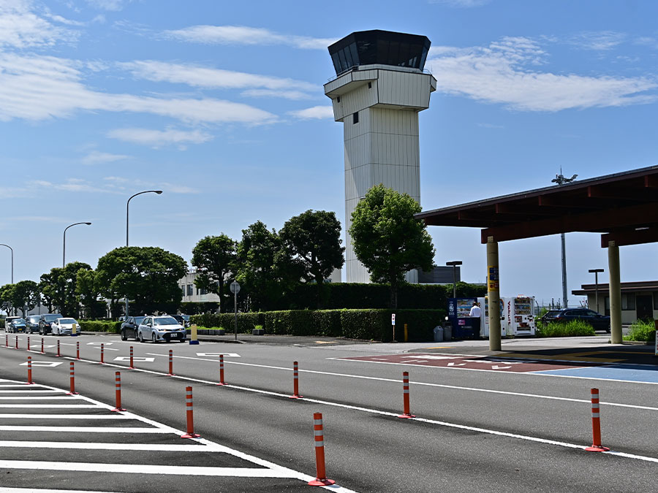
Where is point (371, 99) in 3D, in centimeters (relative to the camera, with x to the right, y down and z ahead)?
(396, -1361, 6719)

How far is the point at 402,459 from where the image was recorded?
8852 millimetres

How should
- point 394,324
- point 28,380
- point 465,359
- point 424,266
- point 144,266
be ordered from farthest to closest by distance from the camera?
point 144,266
point 424,266
point 394,324
point 465,359
point 28,380

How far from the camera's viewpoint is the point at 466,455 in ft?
29.8

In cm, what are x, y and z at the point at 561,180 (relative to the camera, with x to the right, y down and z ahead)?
(1670, -479, 5219)

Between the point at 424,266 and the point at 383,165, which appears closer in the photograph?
the point at 424,266

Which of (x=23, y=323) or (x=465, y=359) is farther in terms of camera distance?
(x=23, y=323)

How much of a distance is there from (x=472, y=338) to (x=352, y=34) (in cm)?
3881

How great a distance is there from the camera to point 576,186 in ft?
67.6

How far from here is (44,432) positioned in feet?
36.4

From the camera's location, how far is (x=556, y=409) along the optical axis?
41.8 ft

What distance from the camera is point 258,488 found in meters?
7.50

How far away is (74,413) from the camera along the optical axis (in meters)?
13.2

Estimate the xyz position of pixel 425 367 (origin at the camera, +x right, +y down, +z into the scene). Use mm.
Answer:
(2831, 3574, 21359)

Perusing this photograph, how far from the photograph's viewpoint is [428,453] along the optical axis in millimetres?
9188

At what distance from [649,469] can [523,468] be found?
1.37 m

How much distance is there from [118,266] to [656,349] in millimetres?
52023

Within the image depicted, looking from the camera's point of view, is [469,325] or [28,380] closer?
[28,380]

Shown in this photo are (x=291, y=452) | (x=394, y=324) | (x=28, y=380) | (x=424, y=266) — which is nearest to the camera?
(x=291, y=452)

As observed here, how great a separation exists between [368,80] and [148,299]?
2868 cm

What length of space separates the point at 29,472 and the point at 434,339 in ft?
95.1

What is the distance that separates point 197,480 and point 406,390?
488 cm

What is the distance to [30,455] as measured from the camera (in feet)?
30.7
